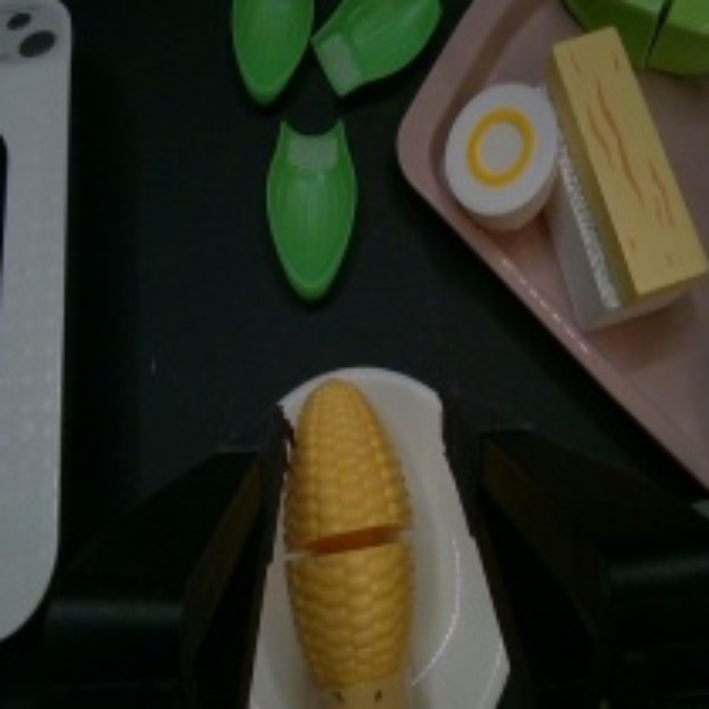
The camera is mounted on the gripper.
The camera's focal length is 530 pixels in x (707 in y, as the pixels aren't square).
Operator: Of the spot at pixel column 653, row 89 and the spot at pixel column 5, row 48, which has the smaller depth? Return JSON.
Robot: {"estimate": "spot at pixel column 5, row 48"}
Operator: How far away from the viewer does the spot at pixel column 464, row 369 sit? [cm] Return JSON.
Robot: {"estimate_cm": 19.5}
Operator: Which is the far one, the spot at pixel column 35, row 666 or the spot at pixel column 119, row 359? Return JSON.
Robot: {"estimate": "spot at pixel column 119, row 359"}
